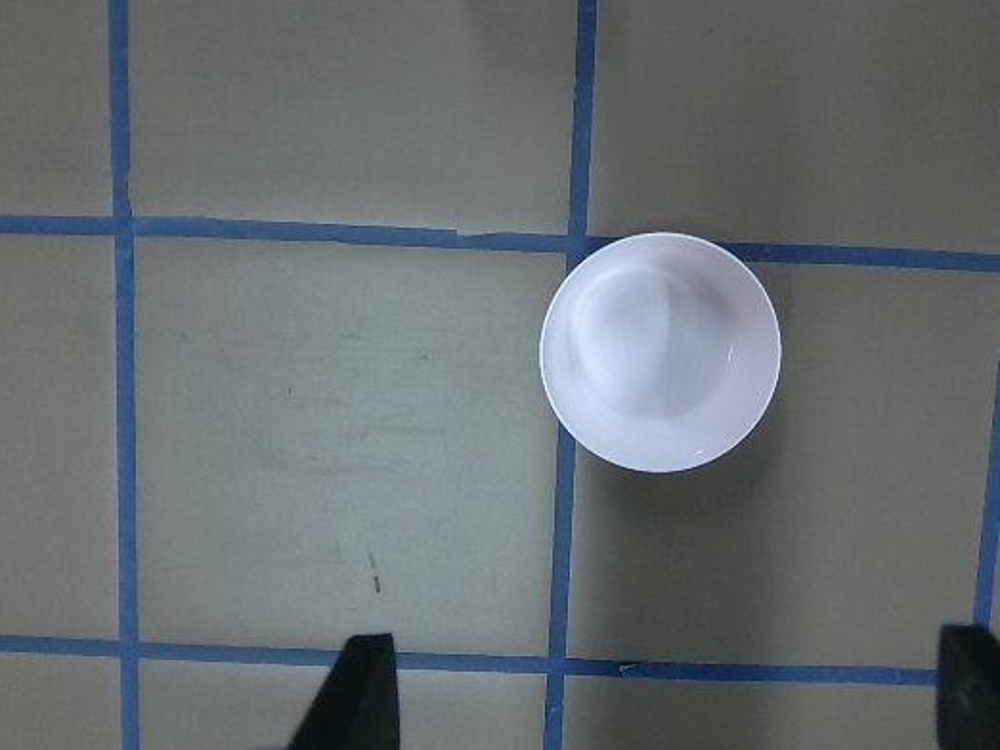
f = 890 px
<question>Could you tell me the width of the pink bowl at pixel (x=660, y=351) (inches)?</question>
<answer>4.7 inches wide.</answer>
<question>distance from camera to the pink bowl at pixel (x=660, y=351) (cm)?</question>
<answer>It's 47.9 centimetres away.</answer>
